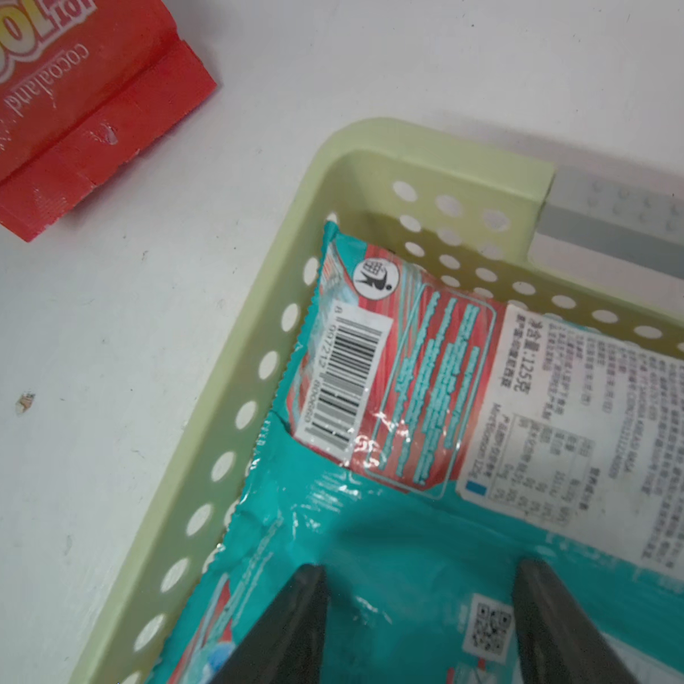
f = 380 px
- How far do the fingertips need to slide left or right to match up with the red bag at pixel (24, 93) (millimeters)?
- Left by 179 millimetres.
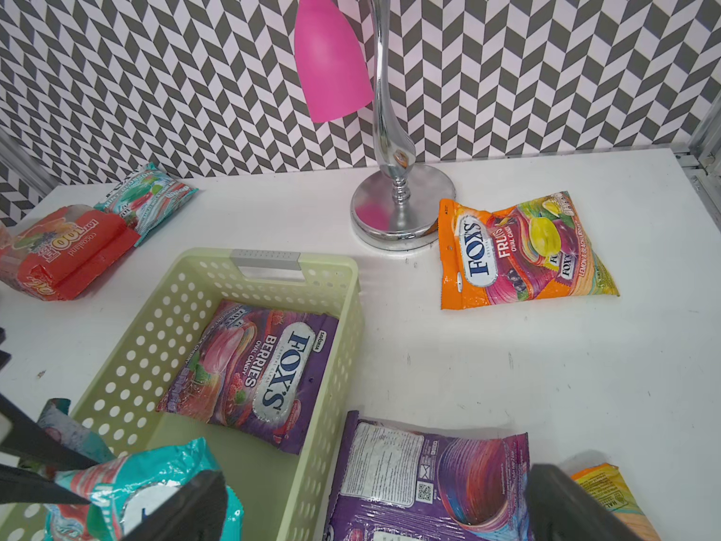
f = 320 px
- How far do the fingertips need to slide left or right to match up with the teal candy bag at pixel (126, 487) (millimeters)?
- Left by 140 millimetres.
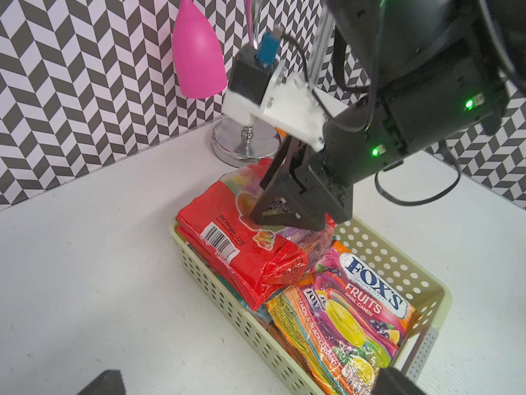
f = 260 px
- How far do the fingertips need to slide left or right to match up with the red candy bag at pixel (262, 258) (millimeters)?
- Right by 31 millimetres.
